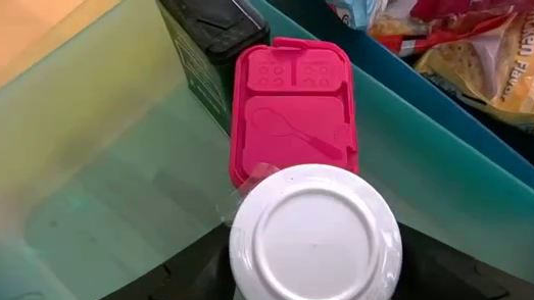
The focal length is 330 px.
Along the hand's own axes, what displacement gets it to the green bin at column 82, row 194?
Left by 5.3 in, down by 0.9 in, forward by 3.6 in
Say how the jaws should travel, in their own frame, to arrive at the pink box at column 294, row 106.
Left by 0.2 in, up by 1.5 in, forward by 1.5 in
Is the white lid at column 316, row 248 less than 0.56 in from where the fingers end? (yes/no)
No
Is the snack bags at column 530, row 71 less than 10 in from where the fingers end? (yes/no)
Yes
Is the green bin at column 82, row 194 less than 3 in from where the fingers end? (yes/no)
No
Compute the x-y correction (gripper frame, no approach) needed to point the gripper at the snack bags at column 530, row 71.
Right by 4.7 in, up by 1.9 in
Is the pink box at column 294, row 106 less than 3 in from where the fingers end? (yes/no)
Yes
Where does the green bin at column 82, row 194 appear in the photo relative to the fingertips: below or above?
Above
